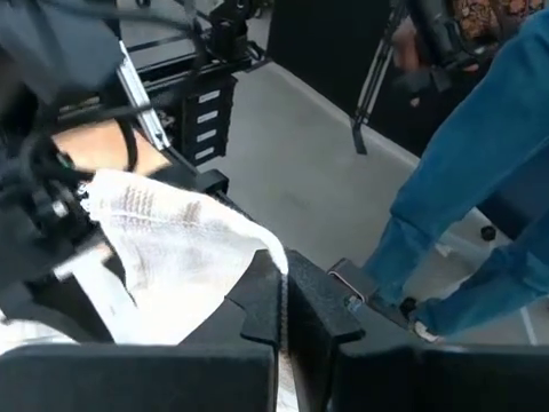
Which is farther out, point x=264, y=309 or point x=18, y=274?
point x=18, y=274
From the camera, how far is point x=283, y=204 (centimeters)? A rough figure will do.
about 162 centimetres
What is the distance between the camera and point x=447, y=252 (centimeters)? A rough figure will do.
about 166 centimetres
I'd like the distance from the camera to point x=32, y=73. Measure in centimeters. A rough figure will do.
about 17 centimetres
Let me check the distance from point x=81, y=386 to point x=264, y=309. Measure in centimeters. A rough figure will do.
about 4 centimetres
